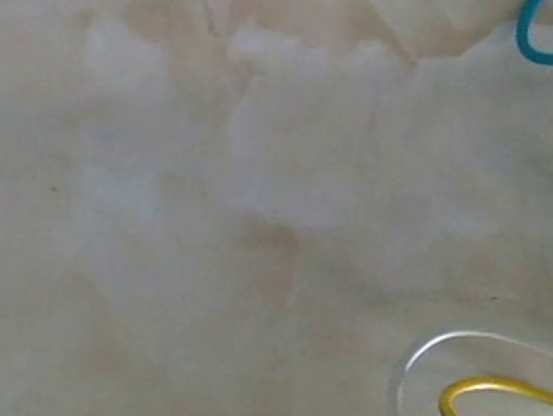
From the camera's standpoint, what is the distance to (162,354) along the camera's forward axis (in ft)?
0.37

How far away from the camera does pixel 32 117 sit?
0.11 meters

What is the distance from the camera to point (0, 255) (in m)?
0.11

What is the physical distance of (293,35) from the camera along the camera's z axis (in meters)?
0.12

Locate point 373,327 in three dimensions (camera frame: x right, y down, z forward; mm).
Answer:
(15, 19, 121)

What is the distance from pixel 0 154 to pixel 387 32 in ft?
0.20

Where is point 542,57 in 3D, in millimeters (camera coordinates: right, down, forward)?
(44, -25, 131)

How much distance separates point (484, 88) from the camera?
5.03 inches

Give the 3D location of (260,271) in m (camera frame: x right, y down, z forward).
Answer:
(-0.003, 0.010, 0.116)

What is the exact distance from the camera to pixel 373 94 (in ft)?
0.40

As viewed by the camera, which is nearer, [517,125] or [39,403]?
[39,403]

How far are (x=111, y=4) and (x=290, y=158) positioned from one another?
0.04 m

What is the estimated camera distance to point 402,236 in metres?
0.12

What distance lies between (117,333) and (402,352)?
0.04m

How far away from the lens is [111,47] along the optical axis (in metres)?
0.11

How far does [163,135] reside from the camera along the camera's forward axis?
0.370ft

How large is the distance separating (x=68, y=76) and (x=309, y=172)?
0.04 meters

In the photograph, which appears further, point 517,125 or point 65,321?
point 517,125

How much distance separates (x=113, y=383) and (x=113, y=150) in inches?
1.34

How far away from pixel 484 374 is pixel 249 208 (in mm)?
48

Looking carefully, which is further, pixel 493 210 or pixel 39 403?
pixel 493 210
